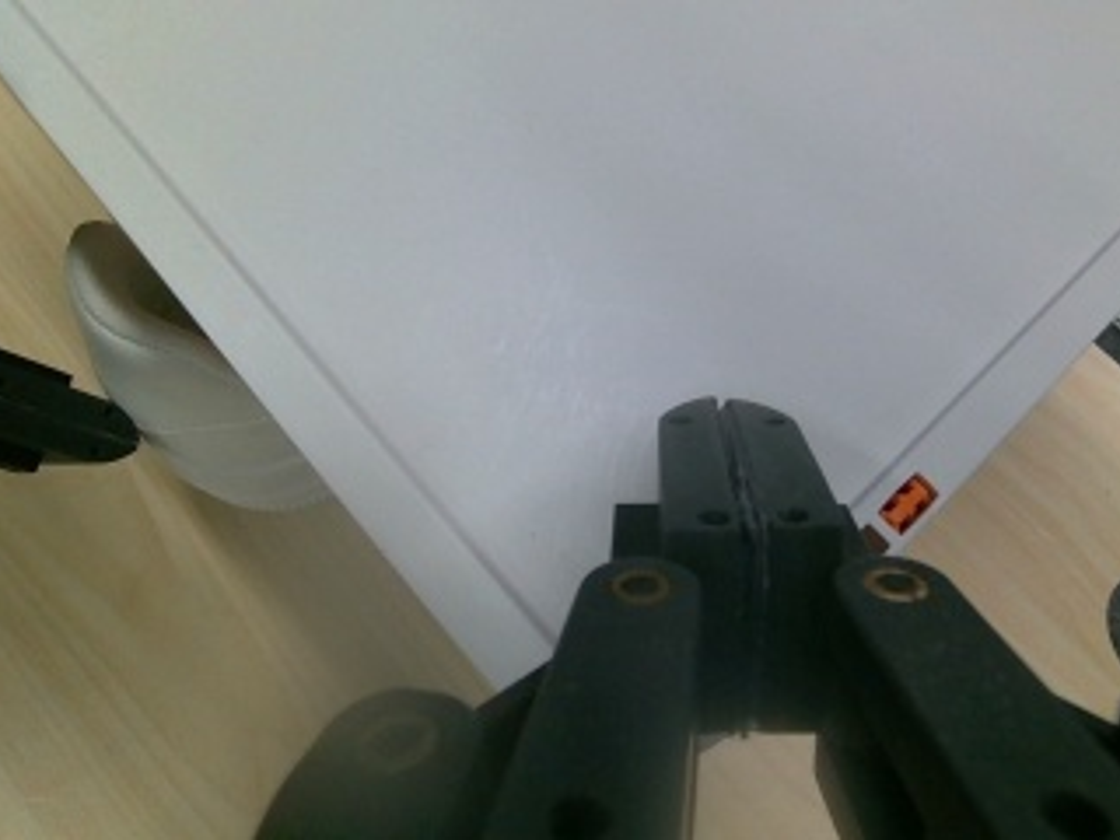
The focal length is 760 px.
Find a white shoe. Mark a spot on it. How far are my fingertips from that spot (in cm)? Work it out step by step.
Where the fingertips would meet: at (713, 463), depth ≈ 11.2 cm
White shoe: at (173, 383), depth ≈ 19.8 cm
Ahead = object depth - fingertip depth = 19.8 - 11.2 = 8.6 cm
Right of the fingertips ≈ -13.4 cm
Down from the fingertips ≈ -1.6 cm
Total distance = √(ahead² + right² + down²) = √(8.6² + (-13.4)² + (-1.6)²) = 16.0 cm
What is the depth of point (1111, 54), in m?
0.17
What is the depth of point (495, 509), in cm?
9.8
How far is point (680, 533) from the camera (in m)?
0.08
